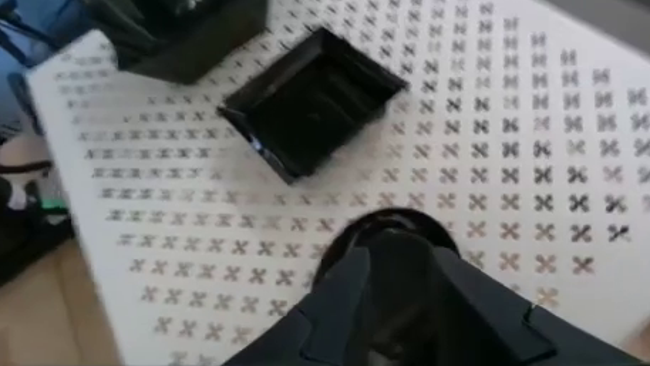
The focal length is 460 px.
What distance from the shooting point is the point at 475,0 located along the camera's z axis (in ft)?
0.705

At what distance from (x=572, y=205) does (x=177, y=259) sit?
0.152 meters

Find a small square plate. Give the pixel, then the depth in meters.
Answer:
[313,100], 0.201 meters

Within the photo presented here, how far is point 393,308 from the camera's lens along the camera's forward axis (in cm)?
12.9

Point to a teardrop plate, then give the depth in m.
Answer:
(389, 245), 0.147 m

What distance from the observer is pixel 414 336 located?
0.123m

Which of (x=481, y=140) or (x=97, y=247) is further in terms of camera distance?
(x=97, y=247)

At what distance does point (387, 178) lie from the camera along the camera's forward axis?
18.0 cm

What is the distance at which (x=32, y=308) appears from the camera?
0.412m

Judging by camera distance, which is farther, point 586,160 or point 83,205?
point 83,205

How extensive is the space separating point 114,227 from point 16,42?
8.364ft

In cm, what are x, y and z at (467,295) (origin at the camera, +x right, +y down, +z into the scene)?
(2.4, 1.9, 7.7)

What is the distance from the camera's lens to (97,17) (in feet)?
0.804

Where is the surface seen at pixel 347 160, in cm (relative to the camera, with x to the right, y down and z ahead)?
(1.0, -0.9, 19.1)

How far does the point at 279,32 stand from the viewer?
0.248m

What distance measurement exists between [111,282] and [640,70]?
22.7 centimetres

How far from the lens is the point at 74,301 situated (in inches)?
15.74

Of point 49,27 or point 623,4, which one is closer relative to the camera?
point 623,4

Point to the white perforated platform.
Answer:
(595,154)

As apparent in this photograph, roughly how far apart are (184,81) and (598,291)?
0.209m
